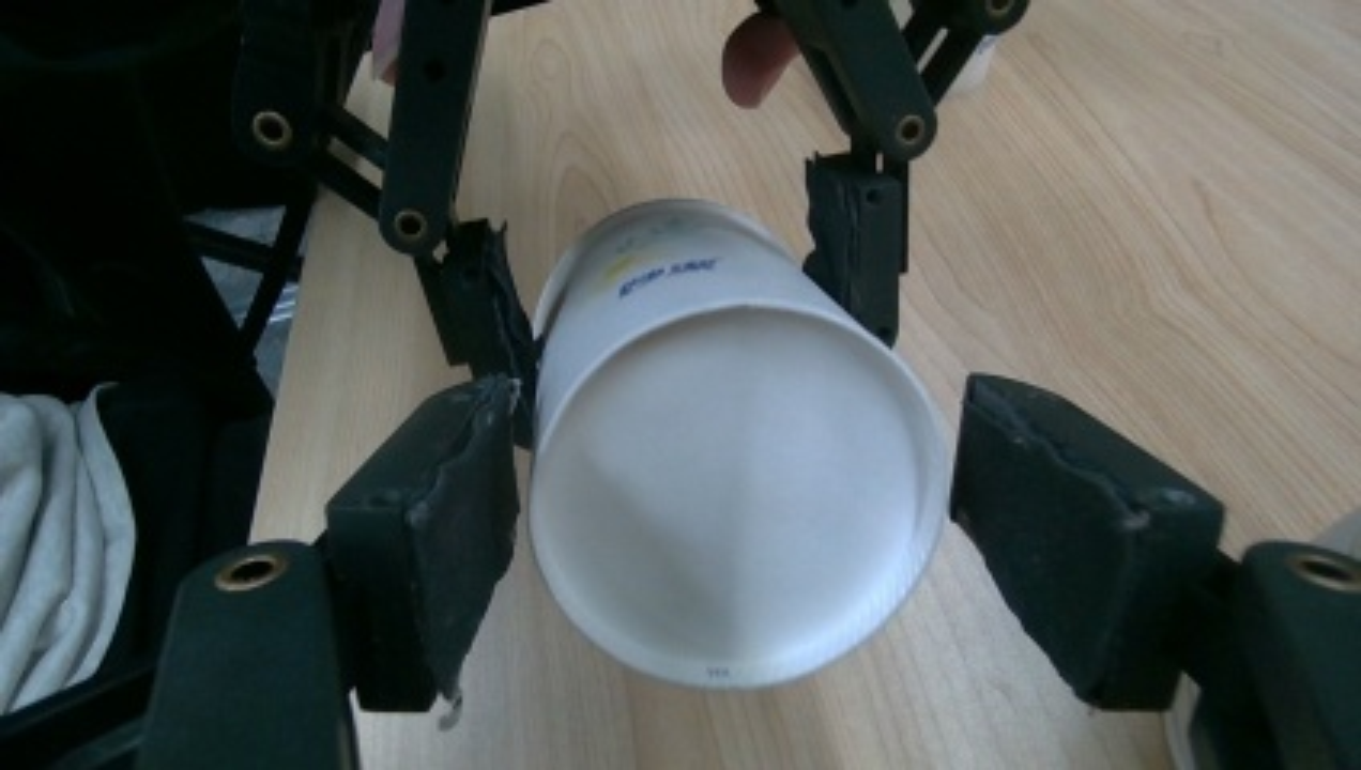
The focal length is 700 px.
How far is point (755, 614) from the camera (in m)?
0.112
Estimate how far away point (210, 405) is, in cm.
32.9
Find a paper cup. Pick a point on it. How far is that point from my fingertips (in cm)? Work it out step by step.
Where the fingertips would meet: pixel (734, 425), depth ≈ 11.2 cm
Paper cup: pixel (739, 479), depth ≈ 8.8 cm
Ahead = object depth − fingertip depth = 8.8 − 11.2 = -2.4 cm
Right of the fingertips ≈ -0.1 cm
Down from the fingertips ≈ 0.5 cm
Distance = √(ahead² + right² + down²) = √((-2.4)² + (-0.1)² + 0.5²) = 2.5 cm
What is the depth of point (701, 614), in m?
0.112
